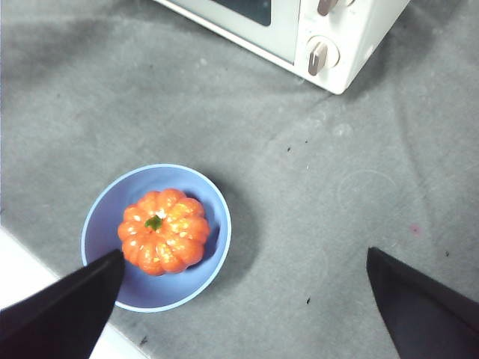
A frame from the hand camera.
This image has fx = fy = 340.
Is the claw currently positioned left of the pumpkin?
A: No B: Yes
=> A
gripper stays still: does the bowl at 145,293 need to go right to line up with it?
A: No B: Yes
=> B
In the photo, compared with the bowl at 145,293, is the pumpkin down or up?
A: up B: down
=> A
